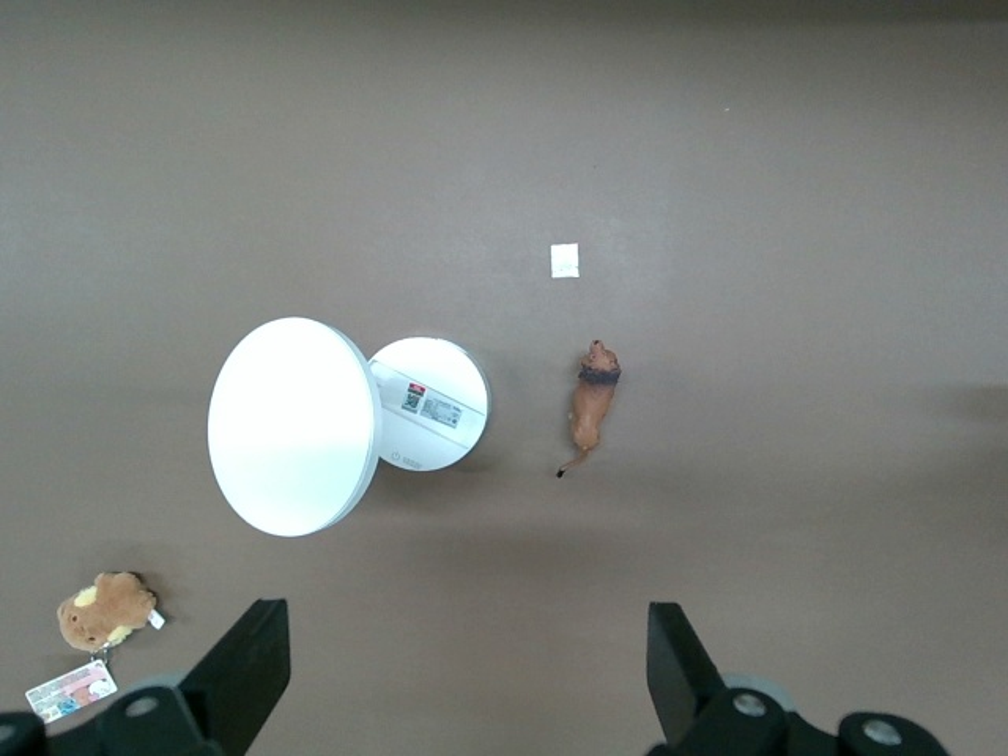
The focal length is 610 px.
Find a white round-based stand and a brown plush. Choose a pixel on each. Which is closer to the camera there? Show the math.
White round-based stand: pixel (303, 418), depth ≈ 31.7 cm
Brown plush: pixel (114, 607), depth ≈ 55.0 cm
Compare the depths: 31.7 < 55.0
Closer: white round-based stand
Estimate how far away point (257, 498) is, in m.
0.326
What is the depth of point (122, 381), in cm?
57.0
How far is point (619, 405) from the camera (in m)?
0.555
